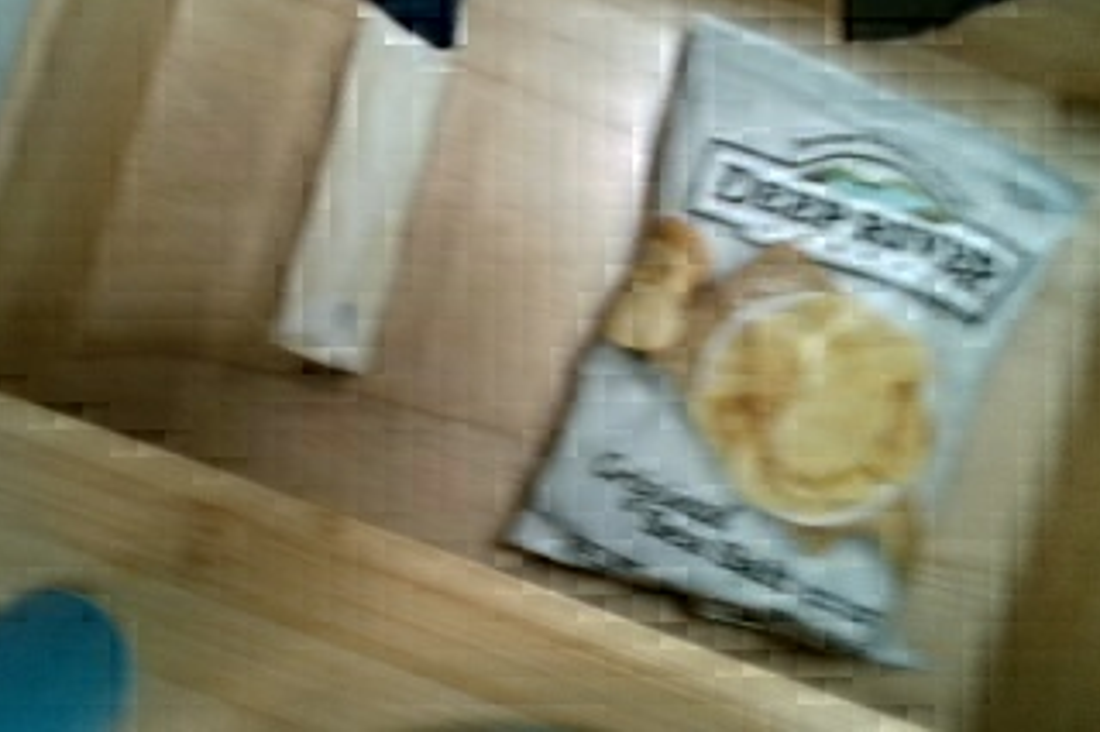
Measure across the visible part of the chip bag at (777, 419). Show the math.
Actual size ≈ 17.4 cm
Opposite edges: (708, 609), (895, 99)
Size in the image = √((895 − 708)² + (609 − 99)²) = 543 px
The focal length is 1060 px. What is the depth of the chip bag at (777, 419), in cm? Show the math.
Distance from the camera = focal length × actual size ÷ size in the image = 1060 × 17.4 ÷ 543 = 34.0 cm
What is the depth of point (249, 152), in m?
0.371
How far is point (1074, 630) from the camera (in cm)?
32.2
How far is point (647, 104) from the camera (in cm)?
36.7
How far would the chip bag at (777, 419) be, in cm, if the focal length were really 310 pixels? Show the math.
Distance from the camera = focal length × actual size ÷ size in the image = 310 × 17.4 ÷ 543 = 9.9 cm
